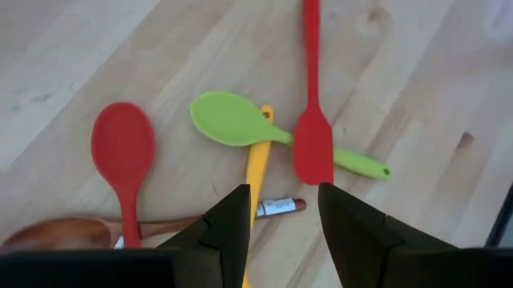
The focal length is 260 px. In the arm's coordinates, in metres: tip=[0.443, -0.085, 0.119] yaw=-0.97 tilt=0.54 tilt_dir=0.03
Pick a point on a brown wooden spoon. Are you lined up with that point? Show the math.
Brown wooden spoon: pixel (56, 234)
Spot straight below the gripper: (229, 182)
Gap right in the picture ≈ -0.122 m
Gap up in the picture ≈ -0.034 m
Picture right, in the arm's axes = (cos(yaw), sin(yaw)) = (cos(-0.97), sin(-0.97)) = (0.565, -0.825)
Picture up, in the arm's axes = (-sin(yaw), cos(yaw)) = (0.825, 0.565)
Move = gap right * picture right + gap up * picture up = -0.122 * (0.565, -0.825) + (-0.034) * (0.825, 0.565) = (-0.097, 0.081) m
Target = tip + move = (0.443, -0.085) + (-0.097, 0.081) = (0.346, -0.004) m
Distance to move = sqrt((-0.097)^2 + 0.081^2) = 0.126 m
Lined up (within 0.02 m)? 0.126 >= 0.02, so no
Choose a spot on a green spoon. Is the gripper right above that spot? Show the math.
Green spoon: pixel (241, 123)
Spot straight below the gripper: (229, 182)
Gap right in the picture ≈ 0.006 m
Gap up in the picture ≈ 0.047 m
Picture right, in the arm's axes = (cos(yaw), sin(yaw)) = (cos(-0.97), sin(-0.97)) = (0.565, -0.825)
Picture up, in the arm's axes = (-sin(yaw), cos(yaw)) = (0.825, 0.565)
Move = gap right * picture right + gap up * picture up = 0.006 * (0.565, -0.825) + 0.047 * (0.825, 0.565) = (0.042, 0.022) m
Target = tip + move = (0.443, -0.085) + (0.042, 0.022) = (0.485, -0.063) m
Distance to move = sqrt(0.042^2 + 0.022^2) = 0.047 m
Lined up (within 0.02 m)? 0.047 >= 0.02, so no
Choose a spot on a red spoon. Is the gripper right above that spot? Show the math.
Red spoon: pixel (123, 156)
Spot straight below the gripper: (229, 182)
Gap right in the picture ≈ -0.081 m
Gap up in the picture ≈ 0.020 m
Picture right, in the arm's axes = (cos(yaw), sin(yaw)) = (cos(-0.97), sin(-0.97)) = (0.565, -0.825)
Picture up, in the arm's axes = (-sin(yaw), cos(yaw)) = (0.825, 0.565)
Move = gap right * picture right + gap up * picture up = -0.081 * (0.565, -0.825) + 0.020 * (0.825, 0.565) = (-0.029, 0.078) m
Target = tip + move = (0.443, -0.085) + (-0.029, 0.078) = (0.414, -0.007) m
Distance to move = sqrt((-0.029)^2 + 0.078^2) = 0.083 m
Lined up (within 0.02 m)? 0.083 >= 0.02, so no
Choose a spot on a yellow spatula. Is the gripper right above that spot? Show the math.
Yellow spatula: pixel (256, 171)
Spot straight below the gripper: (229, 182)
Gap right in the picture ≈ 0.019 m
Gap up in the picture ≈ 0.009 m
Picture right, in the arm's axes = (cos(yaw), sin(yaw)) = (cos(-0.97), sin(-0.97)) = (0.565, -0.825)
Picture up, in the arm's axes = (-sin(yaw), cos(yaw)) = (0.825, 0.565)
Move = gap right * picture right + gap up * picture up = 0.019 * (0.565, -0.825) + 0.009 * (0.825, 0.565) = (0.018, -0.011) m
Target = tip + move = (0.443, -0.085) + (0.018, -0.011) = (0.461, -0.096) m
Distance to move = sqrt(0.018^2 + (-0.011)^2) = 0.021 m
Lined up (within 0.02 m)? 0.021 >= 0.02, so no
